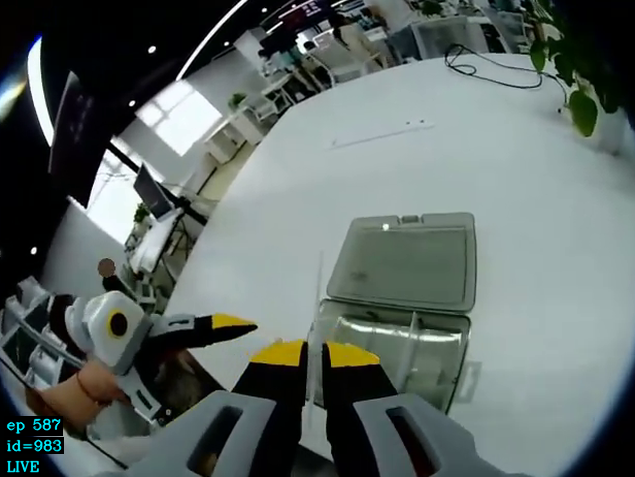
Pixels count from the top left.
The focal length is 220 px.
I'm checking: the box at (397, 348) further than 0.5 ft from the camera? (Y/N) Y.
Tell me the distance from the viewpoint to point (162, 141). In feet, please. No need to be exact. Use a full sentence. The picture puts point (162, 141) at a depth of 11 ft.
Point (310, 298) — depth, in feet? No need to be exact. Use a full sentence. The distance between the lens and point (310, 298) is 1 ft.
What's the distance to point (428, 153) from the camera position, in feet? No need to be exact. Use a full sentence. The camera is separated from point (428, 153) by 1 ft.
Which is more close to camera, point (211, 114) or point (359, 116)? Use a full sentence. Measured from the camera, the closer of point (211, 114) and point (359, 116) is point (359, 116).
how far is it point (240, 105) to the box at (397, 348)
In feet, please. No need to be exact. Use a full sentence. The vector from point (240, 105) to the box at (397, 348) has a length of 14 ft.
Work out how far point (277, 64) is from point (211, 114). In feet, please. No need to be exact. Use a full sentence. The vector from point (277, 64) to point (211, 114) has a length of 7 ft.
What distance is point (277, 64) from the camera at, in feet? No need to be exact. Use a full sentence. The range from the camera to point (277, 64) is 10 ft.
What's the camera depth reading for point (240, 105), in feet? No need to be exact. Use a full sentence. The camera is separated from point (240, 105) by 10 ft.
